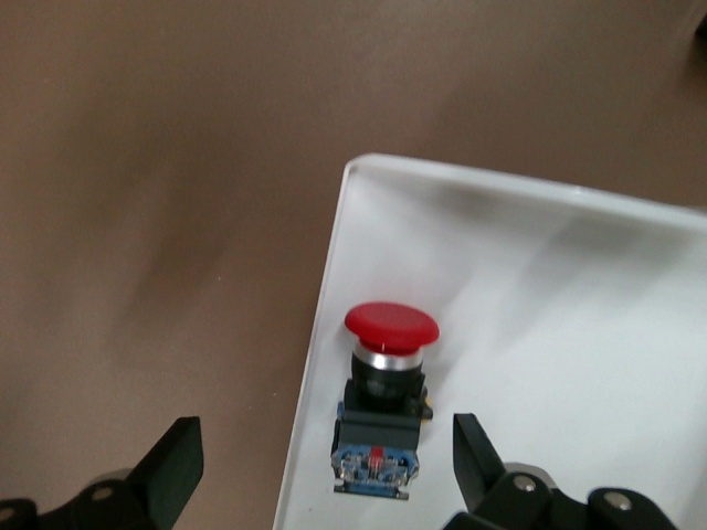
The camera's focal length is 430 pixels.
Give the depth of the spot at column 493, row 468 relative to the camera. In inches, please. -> Close to 4.5 in.
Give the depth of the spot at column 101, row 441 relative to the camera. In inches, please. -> Close to 15.0 in.
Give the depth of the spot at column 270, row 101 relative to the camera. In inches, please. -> Close to 12.6 in.
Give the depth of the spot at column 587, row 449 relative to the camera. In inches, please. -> Close to 8.1 in.
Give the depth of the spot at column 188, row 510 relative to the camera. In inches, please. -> Close to 15.6 in.
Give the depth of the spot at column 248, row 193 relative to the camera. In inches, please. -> Close to 13.1 in.
